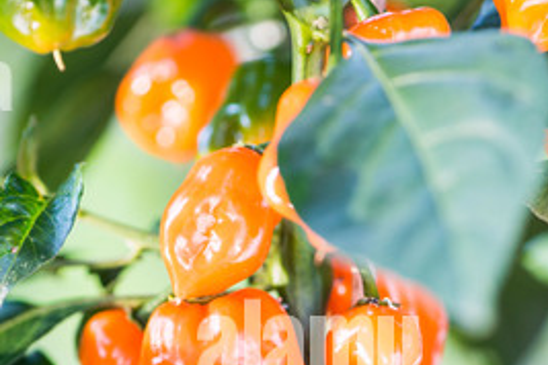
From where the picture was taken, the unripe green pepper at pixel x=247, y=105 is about 38 cm away.
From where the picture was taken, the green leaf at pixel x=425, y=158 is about 26 cm away.
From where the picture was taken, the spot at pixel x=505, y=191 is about 25 cm away.
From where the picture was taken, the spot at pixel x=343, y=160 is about 26 cm away.
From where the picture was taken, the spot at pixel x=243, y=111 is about 38 cm away.
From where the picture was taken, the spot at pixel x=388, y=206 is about 25 cm away.
